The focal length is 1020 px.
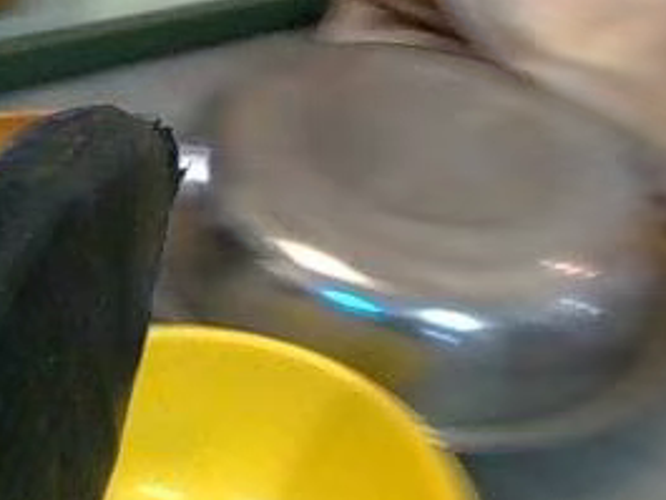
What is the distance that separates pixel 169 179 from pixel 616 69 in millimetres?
268

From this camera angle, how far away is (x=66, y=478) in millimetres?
78

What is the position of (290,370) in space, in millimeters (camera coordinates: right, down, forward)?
(-9, 26, 232)

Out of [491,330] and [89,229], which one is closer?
[89,229]

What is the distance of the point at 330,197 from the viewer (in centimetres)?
28.1

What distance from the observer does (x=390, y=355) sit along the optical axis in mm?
256

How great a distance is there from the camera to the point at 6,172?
3.11 inches

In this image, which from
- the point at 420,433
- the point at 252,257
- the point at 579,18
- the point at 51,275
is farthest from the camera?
the point at 579,18

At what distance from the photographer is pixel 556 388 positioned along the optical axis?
0.26 meters

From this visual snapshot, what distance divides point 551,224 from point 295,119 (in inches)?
3.31

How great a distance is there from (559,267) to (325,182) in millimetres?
68

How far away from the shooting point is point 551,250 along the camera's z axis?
0.27 metres

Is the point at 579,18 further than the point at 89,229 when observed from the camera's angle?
Yes

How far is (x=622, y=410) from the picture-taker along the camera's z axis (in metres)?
0.26

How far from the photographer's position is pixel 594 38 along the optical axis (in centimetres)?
34.0

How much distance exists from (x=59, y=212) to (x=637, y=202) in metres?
0.24

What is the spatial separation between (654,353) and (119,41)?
0.26 metres

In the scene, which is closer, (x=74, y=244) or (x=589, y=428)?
(x=74, y=244)

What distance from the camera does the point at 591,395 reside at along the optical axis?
0.26 meters

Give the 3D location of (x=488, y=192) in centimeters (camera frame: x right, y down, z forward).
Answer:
(4.4, -1.7, 28.8)

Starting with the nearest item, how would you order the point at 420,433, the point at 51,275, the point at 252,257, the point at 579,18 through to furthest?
the point at 51,275, the point at 420,433, the point at 252,257, the point at 579,18

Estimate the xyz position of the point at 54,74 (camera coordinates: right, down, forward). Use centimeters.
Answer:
(-10.8, -7.0, 40.7)
